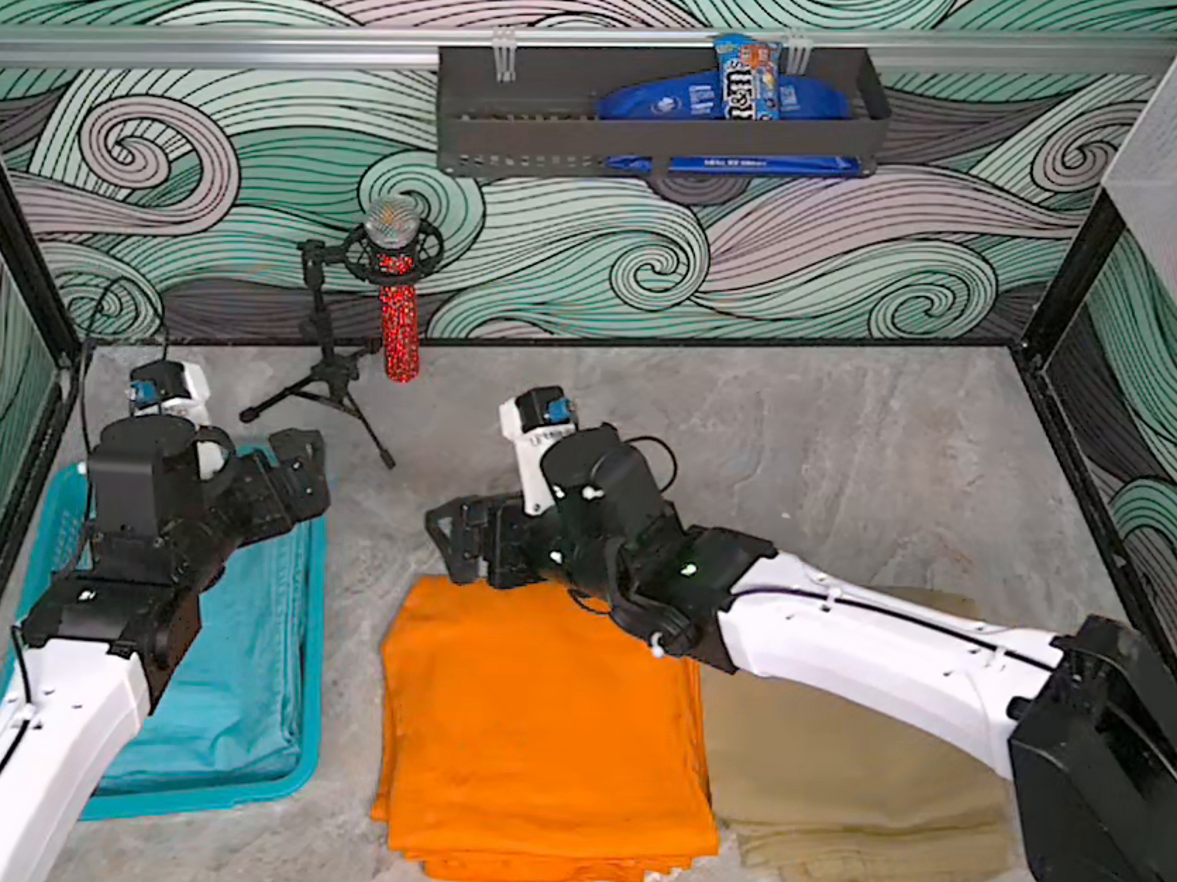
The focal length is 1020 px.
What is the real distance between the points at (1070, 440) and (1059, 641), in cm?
81.7
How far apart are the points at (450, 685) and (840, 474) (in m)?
0.493
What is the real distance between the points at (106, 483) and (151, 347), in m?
0.716
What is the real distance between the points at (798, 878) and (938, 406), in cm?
58.7
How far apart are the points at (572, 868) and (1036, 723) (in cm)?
47.0
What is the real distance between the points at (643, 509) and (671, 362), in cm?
59.8
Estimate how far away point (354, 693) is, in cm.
94.7
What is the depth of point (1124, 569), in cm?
108.7
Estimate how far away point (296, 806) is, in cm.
87.9
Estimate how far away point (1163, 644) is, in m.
1.035
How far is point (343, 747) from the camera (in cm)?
91.8
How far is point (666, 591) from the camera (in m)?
0.634
